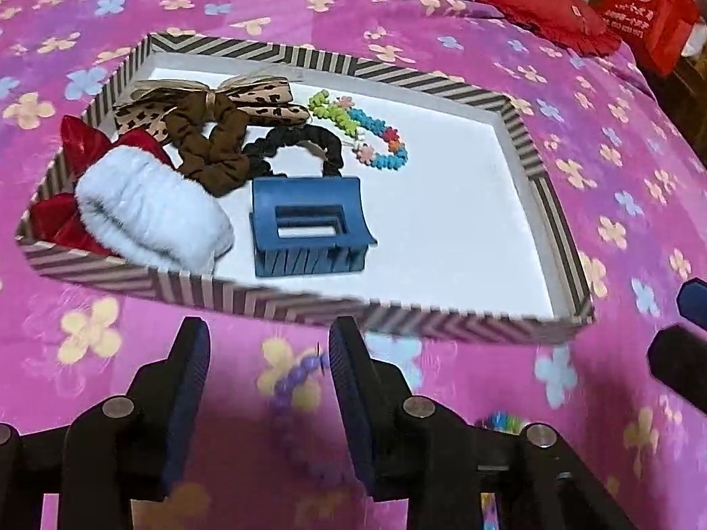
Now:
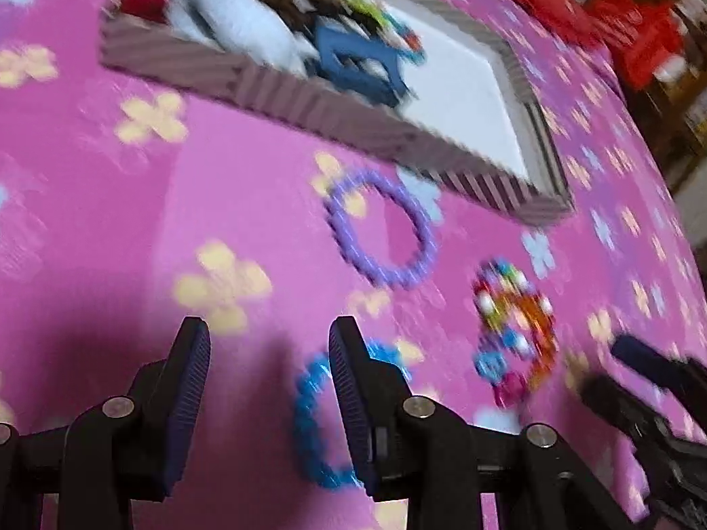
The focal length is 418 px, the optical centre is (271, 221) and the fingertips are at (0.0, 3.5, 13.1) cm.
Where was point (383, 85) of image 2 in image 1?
[333, 243]
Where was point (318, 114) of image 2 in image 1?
[251, 305]
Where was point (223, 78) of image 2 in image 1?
[143, 285]
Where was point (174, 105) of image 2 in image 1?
[108, 312]
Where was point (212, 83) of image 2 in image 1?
[136, 288]
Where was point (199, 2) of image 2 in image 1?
[101, 204]
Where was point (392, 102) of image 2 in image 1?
[347, 264]
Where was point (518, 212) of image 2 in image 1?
[525, 340]
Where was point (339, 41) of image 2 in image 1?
[282, 193]
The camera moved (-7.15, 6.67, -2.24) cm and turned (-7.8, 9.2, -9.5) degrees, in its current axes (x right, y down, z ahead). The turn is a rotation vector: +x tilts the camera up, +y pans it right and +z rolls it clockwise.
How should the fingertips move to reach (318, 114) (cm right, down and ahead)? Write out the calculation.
Same point in image 1: (251, 305)
Lens distortion: small
Corrected for the turn = (251, 305) rotated by (7.8, -9.2, 9.5) degrees = (175, 238)
Disparity in x = 175 − 318 = -143 px
Pixels from centre = 175 − 271 = -96 px
Depth = (focal length × move right − pixels from centre × move ahead) / disparity = (418 × (-7.15) − (-96) × (-2.24)) / (-143) = (-2988.7 − 215.04) / (-143) = -3203.74 / (-143) = 22.4 cm
Right of the camera ≈ 2.6 cm
Down from the camera ≈ -5.9 cm
Offset = (right, down, depth) − fingertips = (2.6, -5.9, 22.4) − (0.0, 3.5, 13.1) = (2.6, -9.4, 9.3) cm
Between the fingers? no
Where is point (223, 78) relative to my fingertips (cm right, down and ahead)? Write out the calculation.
Same point in image 1: (143, 285)
Lens distortion: small
Corrected for the turn = (143, 285) rotated by (7.8, -9.2, 9.5) degrees = (62, 201)
Disparity in x = 62 − 223 = -161 px
Pixels from centre = 62 − 271 = -209 px
Depth = (focal length × move right − pixels from centre × move ahead) / disparity = (418 × (-7.15) − (-209) × (-2.24)) / (-161) = (-2988.7 − 468.16) / (-161) = -3456.86 / (-161) = 21.5 cm
Right of the camera ≈ -2.6 cm
Down from the camera ≈ -7.7 cm
Offset = (right, down, depth) − fingertips = (-2.6, -7.7, 21.5) − (0.0, 3.5, 13.1) = (-2.6, -11.2, 8.4) cm
Between the fingers? no
